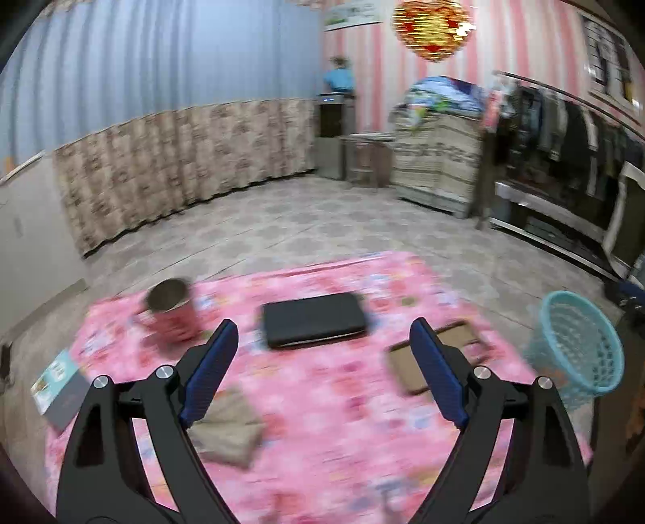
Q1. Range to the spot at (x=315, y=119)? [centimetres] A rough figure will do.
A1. 269 cm.

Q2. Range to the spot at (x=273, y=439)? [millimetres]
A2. 202 mm.

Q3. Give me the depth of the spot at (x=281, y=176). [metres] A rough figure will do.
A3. 2.92 m.

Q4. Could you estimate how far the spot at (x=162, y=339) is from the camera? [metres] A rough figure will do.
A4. 0.30 m.

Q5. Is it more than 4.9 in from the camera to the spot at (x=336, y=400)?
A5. Yes.

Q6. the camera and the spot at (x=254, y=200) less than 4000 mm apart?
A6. Yes.

